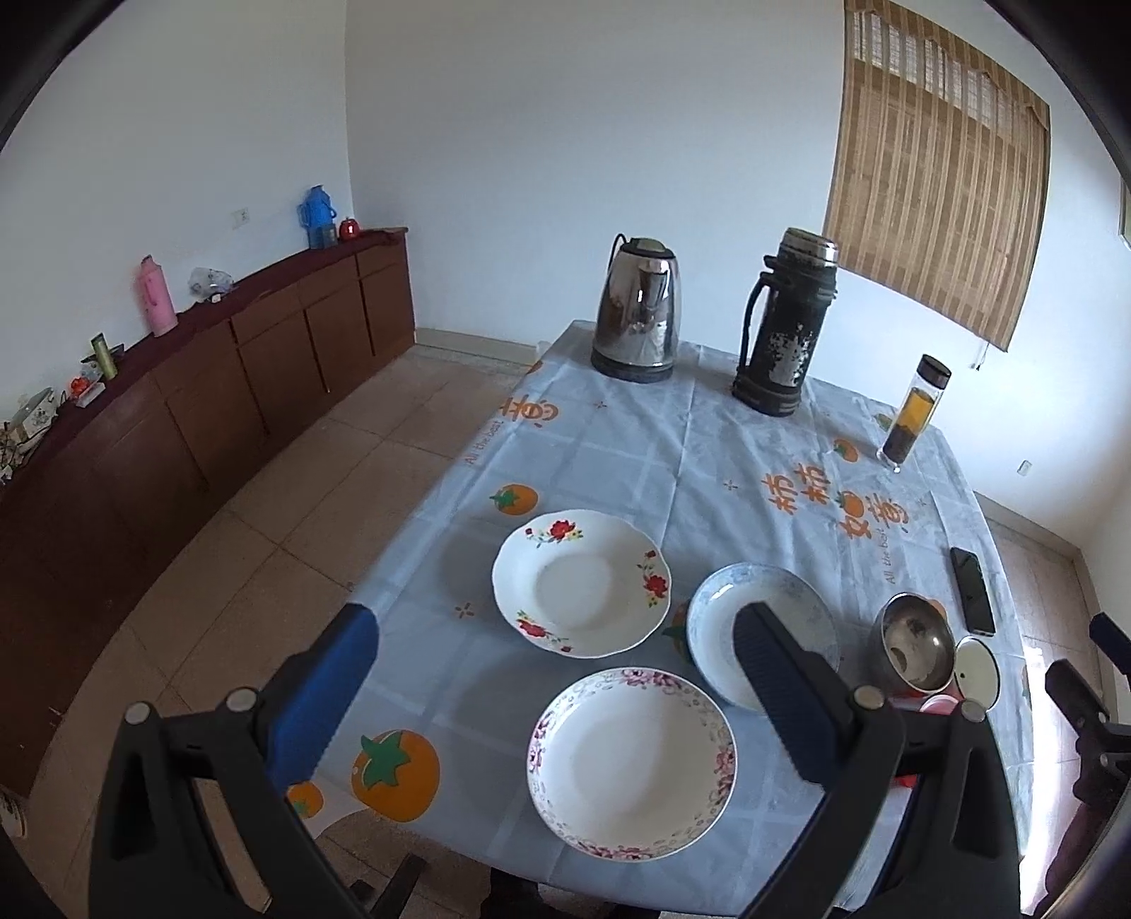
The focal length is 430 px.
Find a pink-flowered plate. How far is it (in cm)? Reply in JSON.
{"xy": [630, 758], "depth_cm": 31.0}
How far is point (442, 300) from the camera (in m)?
2.366
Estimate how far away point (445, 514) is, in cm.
50.9
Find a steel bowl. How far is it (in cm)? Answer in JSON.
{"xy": [901, 620], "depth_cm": 36.0}
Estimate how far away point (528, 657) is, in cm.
38.4
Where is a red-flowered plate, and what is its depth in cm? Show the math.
Location: (583, 582)
Endpoints: (496, 557), (668, 609)
Size in the image = sqrt((668 - 496)**2 + (609 - 557)**2) = 180 px
Actual size ~ 17.9 cm
Depth = focal length * actual size / size in the image = 430 * 17.9 / 180 = 42.8 cm
